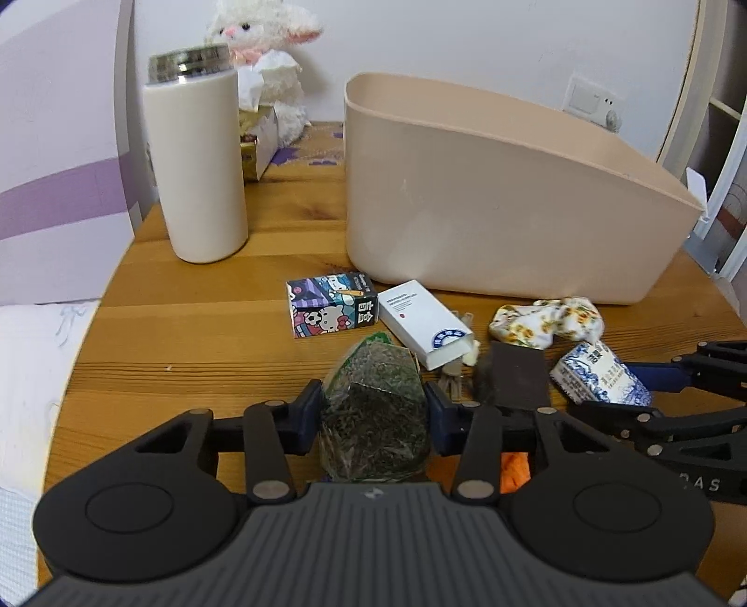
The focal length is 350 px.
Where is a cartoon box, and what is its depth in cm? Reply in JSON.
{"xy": [332, 304], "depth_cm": 19.0}
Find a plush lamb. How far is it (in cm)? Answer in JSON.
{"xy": [262, 61], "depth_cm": 31.6}
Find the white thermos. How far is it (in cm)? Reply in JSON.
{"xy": [196, 168], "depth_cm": 18.3}
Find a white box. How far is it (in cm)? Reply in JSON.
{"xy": [423, 322], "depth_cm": 18.5}
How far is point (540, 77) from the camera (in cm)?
48.5
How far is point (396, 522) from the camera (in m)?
0.051
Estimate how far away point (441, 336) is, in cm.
17.6
